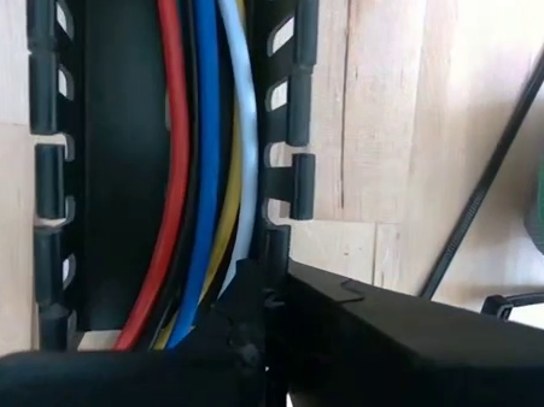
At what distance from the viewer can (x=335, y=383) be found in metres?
0.064

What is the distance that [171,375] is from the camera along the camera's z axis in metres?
0.032

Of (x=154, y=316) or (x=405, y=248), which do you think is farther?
(x=405, y=248)

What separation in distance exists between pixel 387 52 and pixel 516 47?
5.0 centimetres

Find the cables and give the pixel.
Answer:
[204, 167]

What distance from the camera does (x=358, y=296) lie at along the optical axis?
67mm

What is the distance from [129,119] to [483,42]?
0.388 feet

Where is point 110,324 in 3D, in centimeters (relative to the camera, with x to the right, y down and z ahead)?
(-4.6, 3.5, 10.7)

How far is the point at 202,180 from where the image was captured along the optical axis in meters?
0.102

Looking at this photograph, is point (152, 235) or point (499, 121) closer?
point (152, 235)

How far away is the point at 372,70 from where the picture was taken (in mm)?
126

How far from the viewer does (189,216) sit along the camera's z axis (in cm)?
10.5

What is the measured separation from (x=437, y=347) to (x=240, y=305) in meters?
0.032

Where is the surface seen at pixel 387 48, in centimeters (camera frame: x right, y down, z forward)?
(3.6, -4.9, 12.7)

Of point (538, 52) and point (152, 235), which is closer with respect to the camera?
point (152, 235)

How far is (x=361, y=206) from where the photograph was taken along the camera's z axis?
0.427 feet

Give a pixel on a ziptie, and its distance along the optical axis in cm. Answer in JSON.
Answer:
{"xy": [501, 149], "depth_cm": 14.5}

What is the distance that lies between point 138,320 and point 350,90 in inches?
3.65

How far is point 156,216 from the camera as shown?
0.107 m
